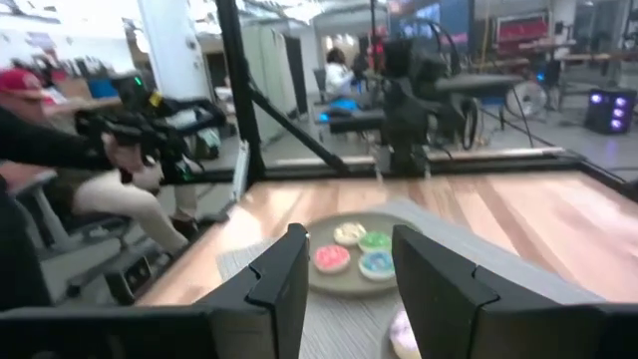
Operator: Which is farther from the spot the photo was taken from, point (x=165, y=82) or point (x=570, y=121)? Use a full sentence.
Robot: When point (x=165, y=82) and point (x=570, y=121) are compared by camera distance, the farther is point (x=570, y=121).
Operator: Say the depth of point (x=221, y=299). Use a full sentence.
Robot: The estimated depth of point (x=221, y=299) from the camera is 0.06 meters.
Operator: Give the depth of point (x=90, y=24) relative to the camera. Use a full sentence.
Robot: From the lens, point (x=90, y=24) is about 3.60 meters away.
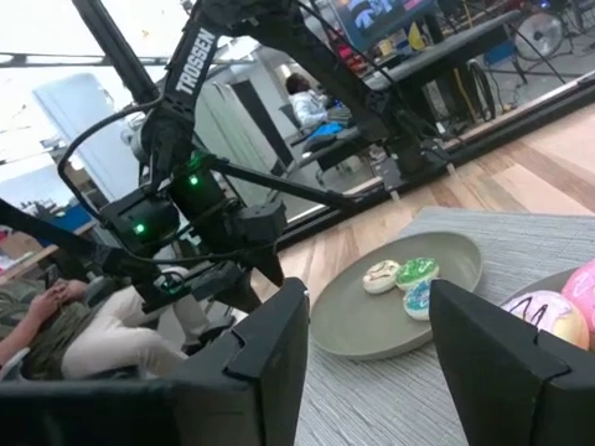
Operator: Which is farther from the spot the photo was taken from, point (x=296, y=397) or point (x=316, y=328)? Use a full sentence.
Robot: When point (x=296, y=397) and point (x=316, y=328) are compared by camera distance, the farther is point (x=316, y=328).
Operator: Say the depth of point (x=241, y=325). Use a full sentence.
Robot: The estimated depth of point (x=241, y=325) from the camera is 0.08 meters.
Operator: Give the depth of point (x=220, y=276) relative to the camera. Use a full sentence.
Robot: From the lens, point (x=220, y=276) is about 0.46 meters away.
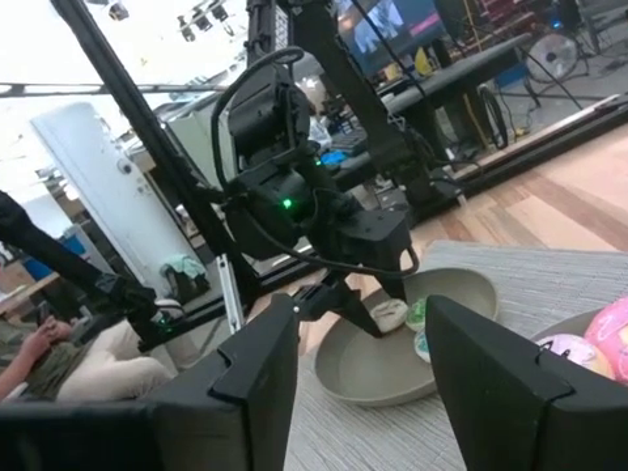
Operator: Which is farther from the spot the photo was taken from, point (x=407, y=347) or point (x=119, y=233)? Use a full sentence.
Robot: When point (x=407, y=347) and point (x=119, y=233) are compared by camera distance, the farther is point (x=119, y=233).
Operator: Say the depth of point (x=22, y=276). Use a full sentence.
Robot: The estimated depth of point (x=22, y=276) from the camera is 3.40 meters.
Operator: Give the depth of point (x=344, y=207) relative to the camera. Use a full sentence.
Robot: From the lens, point (x=344, y=207) is about 0.42 meters away.
